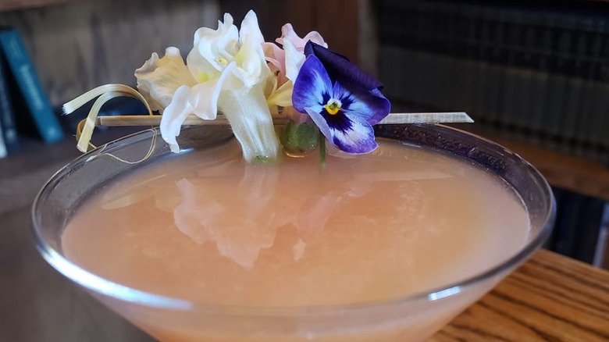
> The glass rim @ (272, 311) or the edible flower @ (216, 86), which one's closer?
The glass rim
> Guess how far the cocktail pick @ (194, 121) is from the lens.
24.3 cm
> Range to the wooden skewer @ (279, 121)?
25.2 cm
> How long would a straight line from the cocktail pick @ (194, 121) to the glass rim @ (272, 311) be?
7.2 cm
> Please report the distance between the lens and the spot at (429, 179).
25.7 cm
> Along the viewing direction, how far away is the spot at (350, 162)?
26.8 cm
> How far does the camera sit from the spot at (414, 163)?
26.9 cm
